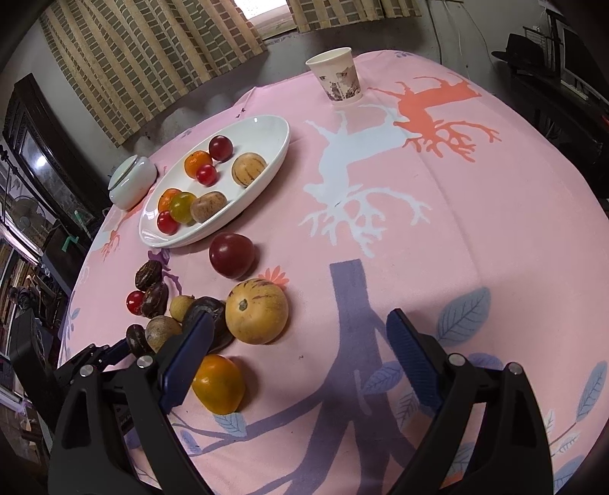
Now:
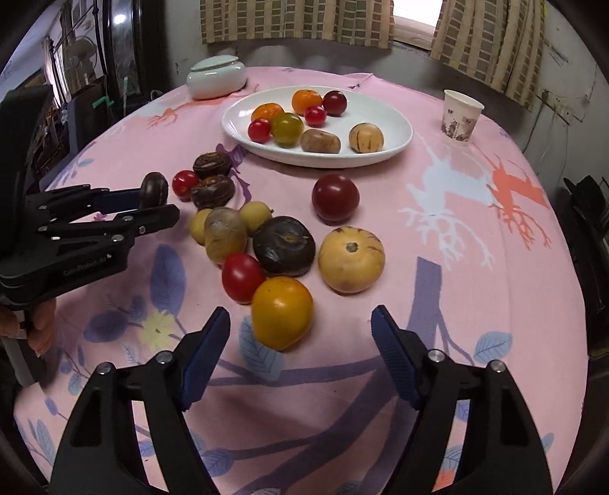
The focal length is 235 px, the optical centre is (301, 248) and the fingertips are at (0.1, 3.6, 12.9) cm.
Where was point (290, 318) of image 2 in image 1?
[213, 391]
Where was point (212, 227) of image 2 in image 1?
[149, 340]
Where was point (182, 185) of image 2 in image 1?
[133, 306]
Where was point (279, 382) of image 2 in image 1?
[248, 436]
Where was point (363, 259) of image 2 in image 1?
[253, 312]
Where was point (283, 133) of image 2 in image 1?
[182, 215]
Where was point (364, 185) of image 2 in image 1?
[264, 217]
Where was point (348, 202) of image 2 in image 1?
[242, 253]
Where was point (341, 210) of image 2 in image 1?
[241, 264]
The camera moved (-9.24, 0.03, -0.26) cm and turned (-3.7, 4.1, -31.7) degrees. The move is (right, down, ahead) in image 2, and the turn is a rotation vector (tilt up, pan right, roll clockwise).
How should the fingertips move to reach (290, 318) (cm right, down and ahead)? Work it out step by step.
In image 1: (213, 391)
Lens distortion: too large to triangulate
Depth by eye ≈ 12.0 cm
Right of the camera = (x - centre x) × depth / focal length = (290 - 301) × 12.0 / 235 = -0.6 cm
Down from the camera = (y - centre y) × depth / focal length = (318 - 248) × 12.0 / 235 = 3.6 cm
Offset = (right, down, depth) - fingertips = (-0.6, 3.6, 12.0) - (0.1, 3.6, 12.9) = (-0.7, 0.0, -0.9) cm
If I closed now, would that point be between the fingertips? yes
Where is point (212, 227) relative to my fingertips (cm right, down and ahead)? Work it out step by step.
In image 1: (149, 340)
Lens distortion: too large to triangulate
Depth by eye ≈ 14.6 cm
Right of the camera ≈ -5.8 cm
Down from the camera ≈ -1.4 cm
Offset = (right, down, depth) - fingertips = (-5.8, -1.4, 14.6) - (0.1, 3.6, 12.9) = (-5.9, -5.0, 1.7) cm
If I closed now, would that point be between the fingertips? no
